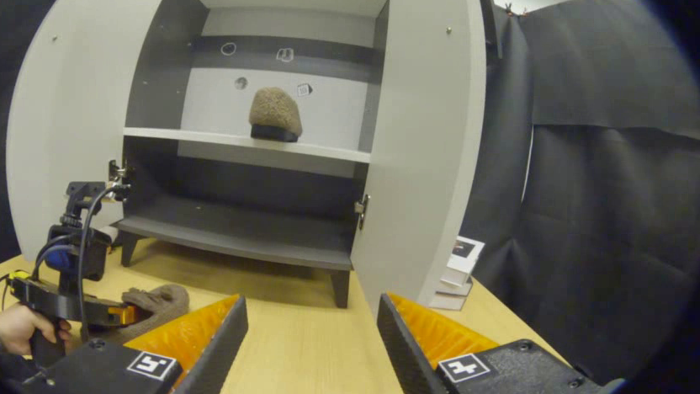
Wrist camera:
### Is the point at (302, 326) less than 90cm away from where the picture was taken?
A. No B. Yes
B

